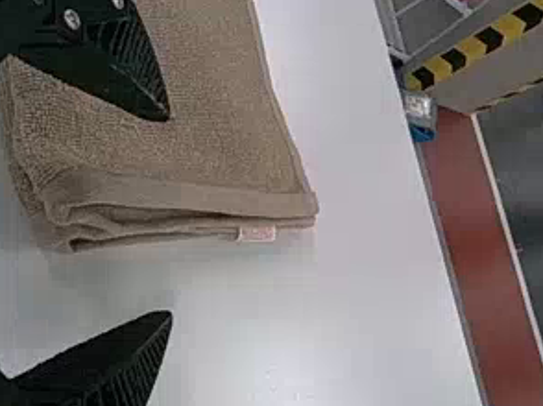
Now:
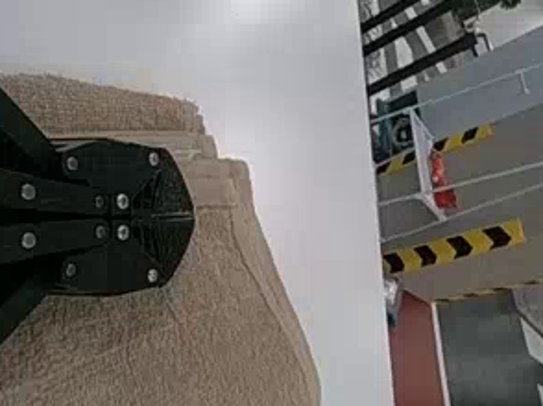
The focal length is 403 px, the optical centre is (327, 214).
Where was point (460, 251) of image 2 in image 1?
[491, 44]
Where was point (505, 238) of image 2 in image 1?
[538, 16]
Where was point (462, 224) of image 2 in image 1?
[489, 12]
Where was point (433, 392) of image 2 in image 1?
[484, 195]
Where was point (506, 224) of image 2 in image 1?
out of view
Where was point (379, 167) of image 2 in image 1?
out of view
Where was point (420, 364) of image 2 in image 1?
[467, 173]
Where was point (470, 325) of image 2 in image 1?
[516, 131]
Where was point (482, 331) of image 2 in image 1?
[531, 135]
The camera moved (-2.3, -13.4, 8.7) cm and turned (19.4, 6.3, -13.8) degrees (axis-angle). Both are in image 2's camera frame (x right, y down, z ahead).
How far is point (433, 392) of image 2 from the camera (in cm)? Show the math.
Match in image 1: (484, 195)
Lens distortion: small
With the camera's turn undone = (484, 195) rotated by (-19.4, -6.3, 13.8) degrees = (426, 366)
Shift in y = 366 − 392 = -26 px
Pixels from centre = 366 − 214 = 152 px
Depth = (focal length × move down − pixels from centre × move ahead) / shift = (403 × (-13.4) − 152 × 8.7) / (-26) = (-5400.2 − 1322.4) / (-26) = -6722.6 / (-26) = 258.6 cm
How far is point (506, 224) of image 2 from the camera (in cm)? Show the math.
Match in image 1: out of view, so can't triangulate
Estimated depth ≈ 194.3 cm
